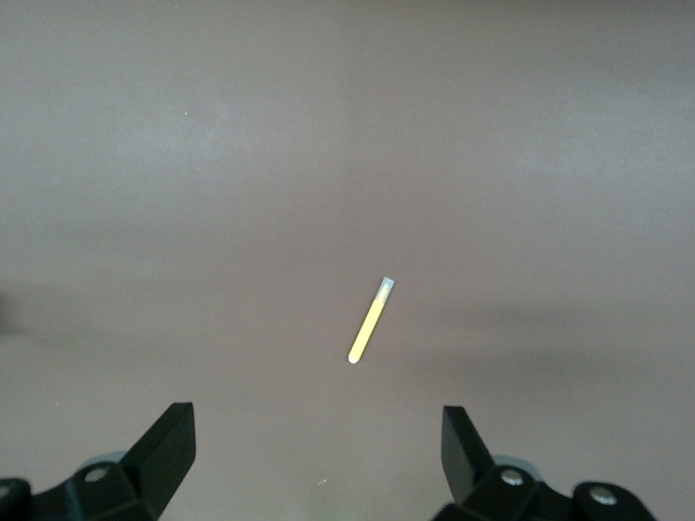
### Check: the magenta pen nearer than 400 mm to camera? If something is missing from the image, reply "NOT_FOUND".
NOT_FOUND

### What's the depth to point (283, 305)? [millimetres]
598

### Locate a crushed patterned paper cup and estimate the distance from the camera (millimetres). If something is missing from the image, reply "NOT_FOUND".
NOT_FOUND

### Determine the distance from point (411, 259) to the yellow pen at (370, 320). [millimetres]
If something is missing from the image, reply "NOT_FOUND".
103

